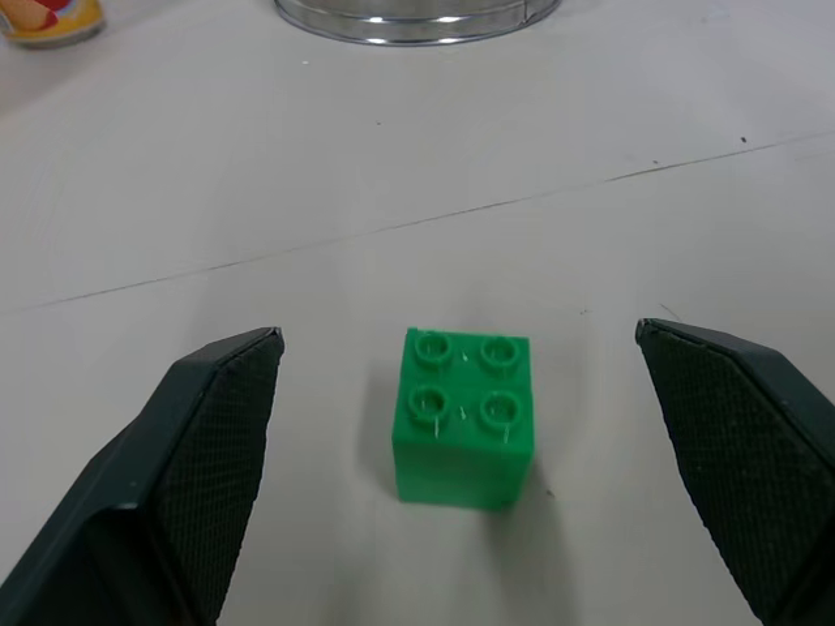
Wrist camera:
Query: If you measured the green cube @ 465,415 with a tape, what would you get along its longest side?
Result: 4.9 cm
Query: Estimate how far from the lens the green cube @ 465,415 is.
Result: 12.2 cm
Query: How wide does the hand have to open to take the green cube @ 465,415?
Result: 3.2 cm
